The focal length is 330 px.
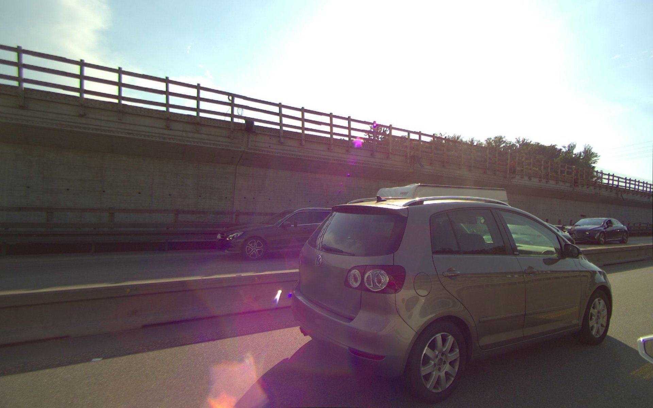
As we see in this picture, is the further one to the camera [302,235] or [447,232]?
[447,232]

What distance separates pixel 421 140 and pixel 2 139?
61.8ft

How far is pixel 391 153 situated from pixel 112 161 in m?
13.5

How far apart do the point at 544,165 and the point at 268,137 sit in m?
24.1

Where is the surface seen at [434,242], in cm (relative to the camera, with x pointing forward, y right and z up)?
(263, 83, -28)

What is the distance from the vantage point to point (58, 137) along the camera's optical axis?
39.2ft

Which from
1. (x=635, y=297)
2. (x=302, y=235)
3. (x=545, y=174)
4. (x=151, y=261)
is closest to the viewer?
(x=302, y=235)

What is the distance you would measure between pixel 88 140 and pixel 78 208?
263cm

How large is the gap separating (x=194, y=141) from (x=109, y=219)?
13.7 ft

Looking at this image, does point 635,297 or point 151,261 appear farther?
point 151,261

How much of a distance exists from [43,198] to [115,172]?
2420mm

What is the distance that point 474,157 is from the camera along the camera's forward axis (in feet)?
75.1

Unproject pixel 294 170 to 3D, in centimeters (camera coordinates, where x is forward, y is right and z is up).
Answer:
(1715, -178, 176)

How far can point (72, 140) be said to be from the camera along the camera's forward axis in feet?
40.1

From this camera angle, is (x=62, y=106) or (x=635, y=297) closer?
(x=635, y=297)

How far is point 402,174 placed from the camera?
67.2 ft

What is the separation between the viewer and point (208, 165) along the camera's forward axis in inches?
590

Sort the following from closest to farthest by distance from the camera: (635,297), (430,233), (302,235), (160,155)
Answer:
(302,235) < (430,233) < (635,297) < (160,155)

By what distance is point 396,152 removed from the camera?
1925 cm

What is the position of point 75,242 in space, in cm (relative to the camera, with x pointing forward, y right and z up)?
(1057, -800, -111)

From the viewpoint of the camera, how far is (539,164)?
89.4 feet

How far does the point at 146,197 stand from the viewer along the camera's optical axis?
13.8m

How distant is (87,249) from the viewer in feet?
33.2
